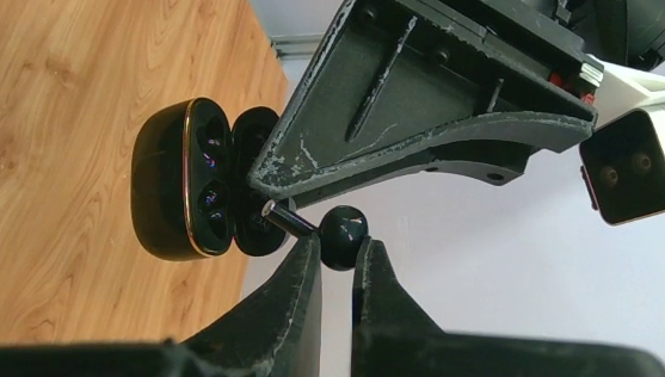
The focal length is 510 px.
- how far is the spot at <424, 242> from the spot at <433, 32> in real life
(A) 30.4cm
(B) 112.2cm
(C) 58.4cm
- (C)
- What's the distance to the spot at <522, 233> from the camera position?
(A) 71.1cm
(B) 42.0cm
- (A)
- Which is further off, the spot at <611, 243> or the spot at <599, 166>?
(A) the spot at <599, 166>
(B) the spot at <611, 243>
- (B)
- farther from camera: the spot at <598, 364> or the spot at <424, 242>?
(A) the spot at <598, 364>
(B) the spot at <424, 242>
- (B)
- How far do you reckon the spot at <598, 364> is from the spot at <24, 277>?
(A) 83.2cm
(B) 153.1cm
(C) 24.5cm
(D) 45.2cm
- (D)
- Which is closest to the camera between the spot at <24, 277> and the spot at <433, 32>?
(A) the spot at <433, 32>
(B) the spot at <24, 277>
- (A)
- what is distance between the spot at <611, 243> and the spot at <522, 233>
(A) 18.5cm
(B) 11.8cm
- (B)
